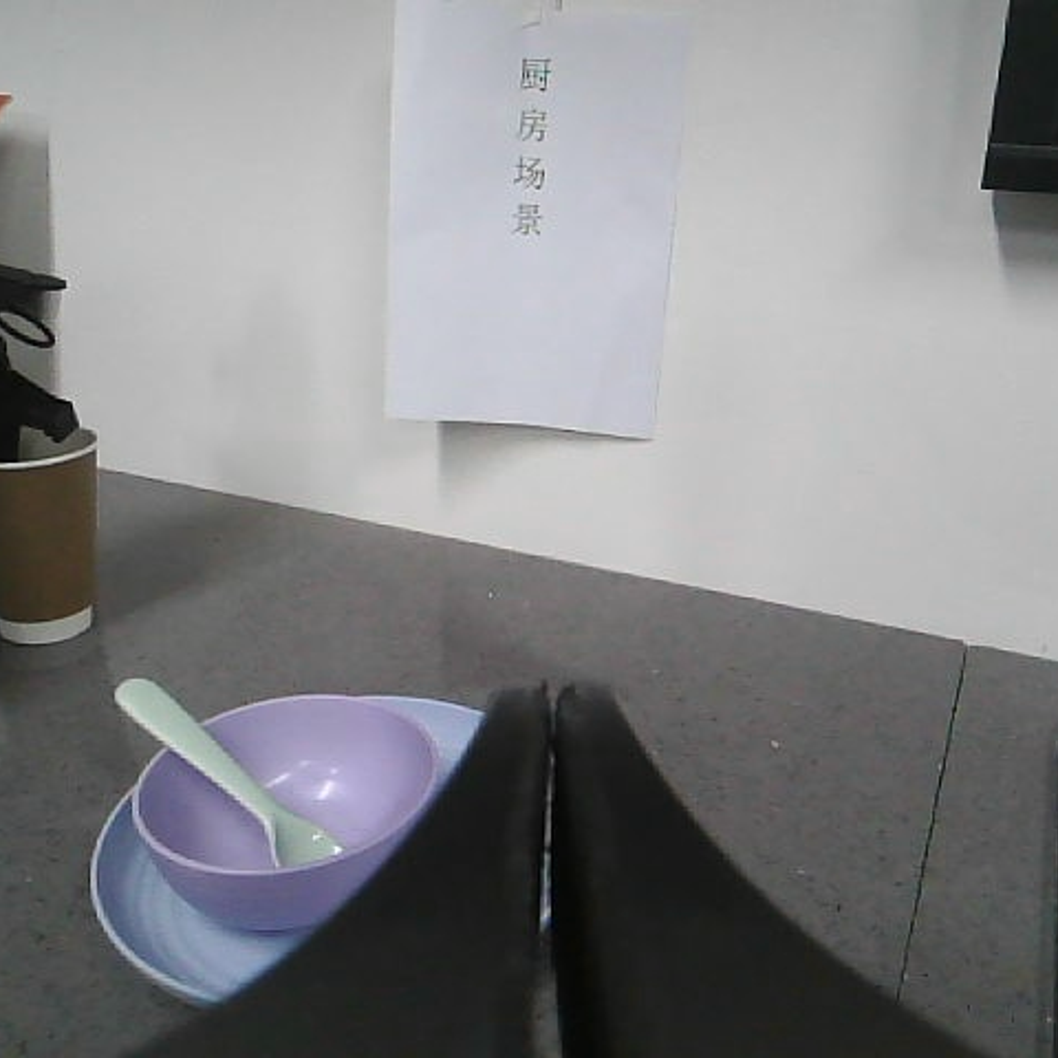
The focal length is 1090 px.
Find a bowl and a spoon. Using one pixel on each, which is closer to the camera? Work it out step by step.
Bowl: at (353, 765), depth ≈ 58.3 cm
Spoon: at (300, 843), depth ≈ 51.3 cm
Comparison: 51.3 < 58.3
Closer: spoon
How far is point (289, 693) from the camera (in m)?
0.681
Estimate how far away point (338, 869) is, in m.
0.460
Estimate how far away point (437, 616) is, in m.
0.791
